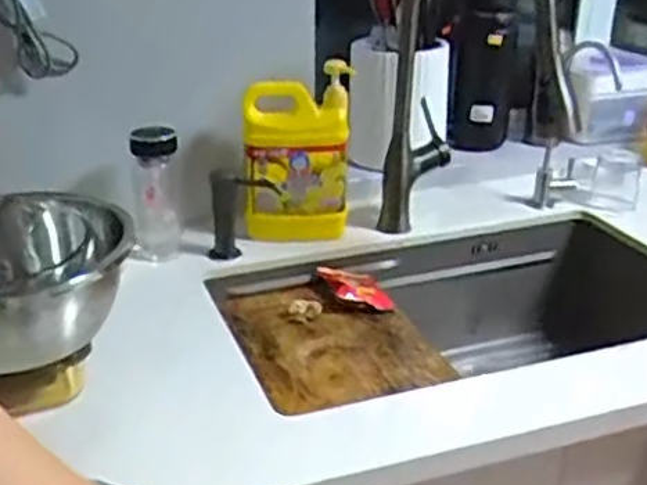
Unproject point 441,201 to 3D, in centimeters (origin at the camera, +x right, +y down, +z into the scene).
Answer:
(19.1, -6.6, 134.9)

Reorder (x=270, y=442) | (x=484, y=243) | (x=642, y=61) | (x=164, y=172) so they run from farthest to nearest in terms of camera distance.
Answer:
(x=642, y=61), (x=484, y=243), (x=164, y=172), (x=270, y=442)

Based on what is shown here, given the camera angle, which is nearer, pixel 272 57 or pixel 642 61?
pixel 272 57

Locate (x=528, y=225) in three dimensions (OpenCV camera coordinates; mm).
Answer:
(311, -26, 1271)

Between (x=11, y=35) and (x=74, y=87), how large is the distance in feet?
0.891

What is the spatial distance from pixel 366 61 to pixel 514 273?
402 millimetres

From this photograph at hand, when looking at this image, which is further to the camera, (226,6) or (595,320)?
(595,320)

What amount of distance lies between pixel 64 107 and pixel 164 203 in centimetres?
32.2

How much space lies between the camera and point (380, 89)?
1.229 meters

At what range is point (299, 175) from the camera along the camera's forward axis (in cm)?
112.1

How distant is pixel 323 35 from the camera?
56.90 inches

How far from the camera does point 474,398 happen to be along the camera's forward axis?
2.848ft

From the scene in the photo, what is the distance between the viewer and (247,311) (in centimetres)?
110.3

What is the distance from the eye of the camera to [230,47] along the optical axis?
3.975ft

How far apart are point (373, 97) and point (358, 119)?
67mm

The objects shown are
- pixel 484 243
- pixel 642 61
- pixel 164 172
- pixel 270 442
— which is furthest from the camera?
pixel 642 61

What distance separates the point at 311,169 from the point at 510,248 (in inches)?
14.00

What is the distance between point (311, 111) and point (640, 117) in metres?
0.671

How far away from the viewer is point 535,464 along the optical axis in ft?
2.684

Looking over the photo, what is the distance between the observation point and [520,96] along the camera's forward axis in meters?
1.657

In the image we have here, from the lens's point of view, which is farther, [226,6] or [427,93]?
[427,93]

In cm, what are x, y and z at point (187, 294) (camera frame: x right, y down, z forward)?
(-17.4, 6.6, 103.8)

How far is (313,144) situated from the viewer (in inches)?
44.18
